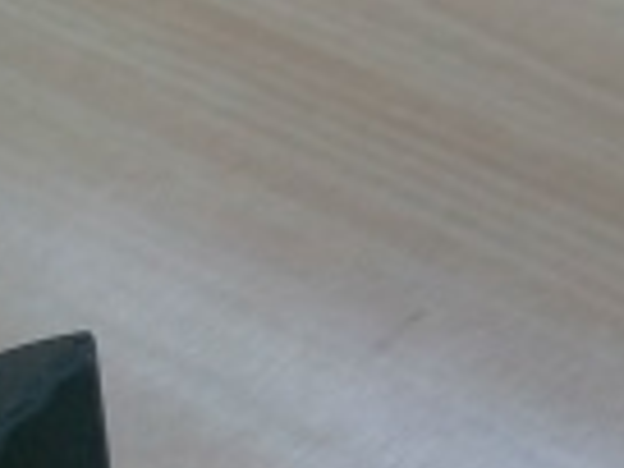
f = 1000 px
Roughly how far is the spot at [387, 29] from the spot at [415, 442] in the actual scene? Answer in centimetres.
7.3 centimetres.
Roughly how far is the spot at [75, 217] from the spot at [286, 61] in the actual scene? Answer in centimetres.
4.2 centimetres.
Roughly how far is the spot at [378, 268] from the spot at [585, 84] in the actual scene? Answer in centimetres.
4.6 centimetres.
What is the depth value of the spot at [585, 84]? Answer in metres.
0.156 metres.
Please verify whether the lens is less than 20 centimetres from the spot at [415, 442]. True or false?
True.
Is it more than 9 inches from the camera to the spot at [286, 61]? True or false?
False.
